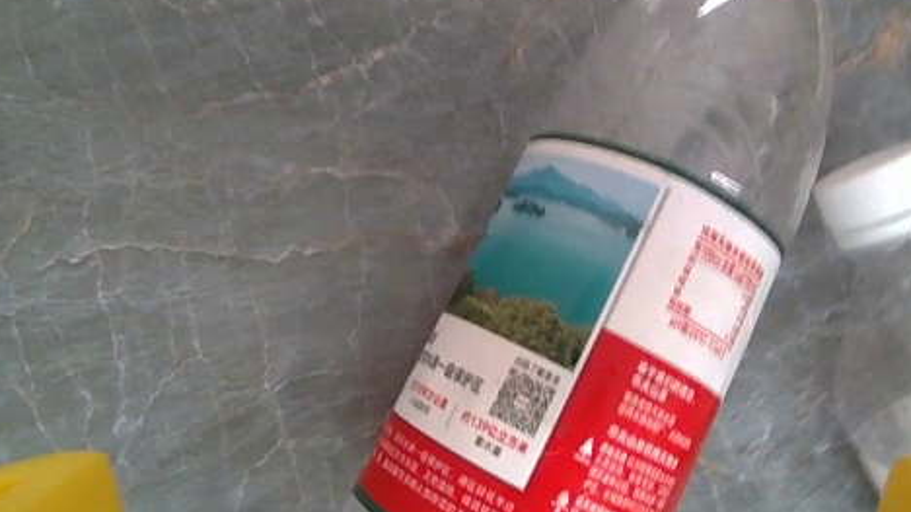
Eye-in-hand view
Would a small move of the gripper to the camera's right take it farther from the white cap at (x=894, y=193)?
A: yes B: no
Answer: B
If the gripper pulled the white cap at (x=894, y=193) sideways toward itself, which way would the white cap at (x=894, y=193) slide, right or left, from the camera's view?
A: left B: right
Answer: A
